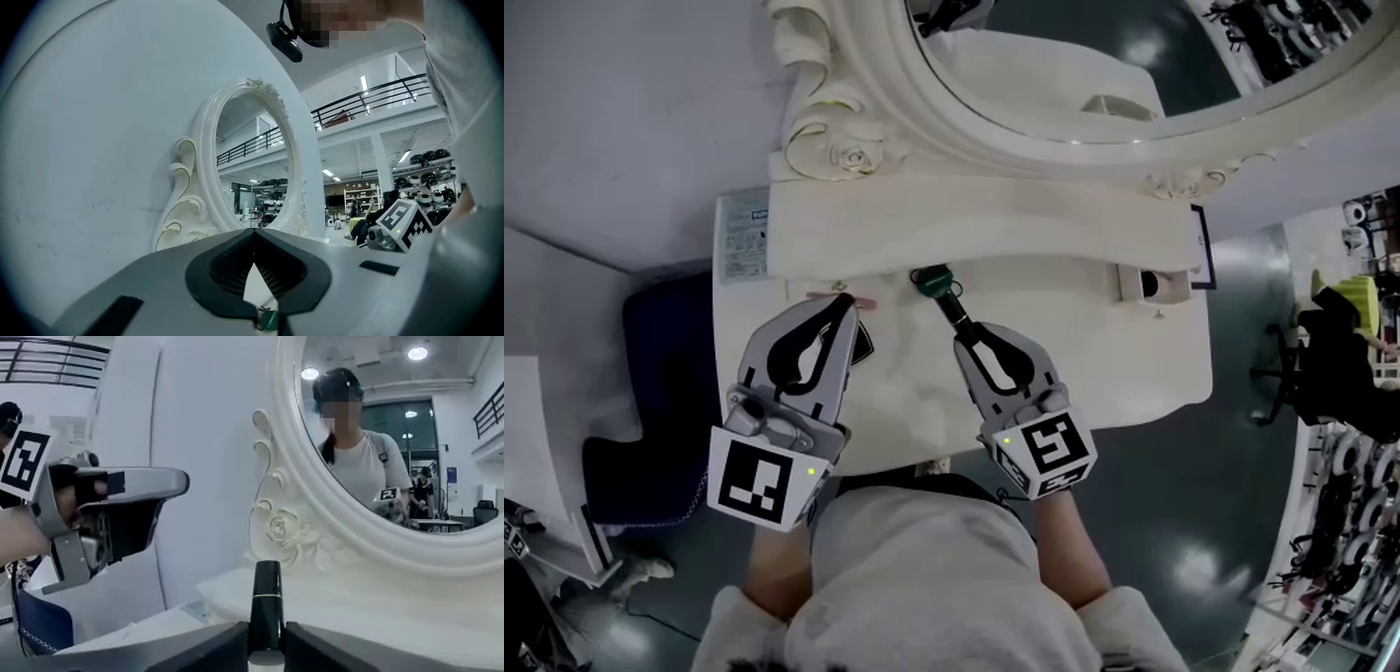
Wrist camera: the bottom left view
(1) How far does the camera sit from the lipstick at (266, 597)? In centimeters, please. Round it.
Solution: 10
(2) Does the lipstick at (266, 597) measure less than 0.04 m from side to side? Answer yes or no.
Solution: yes
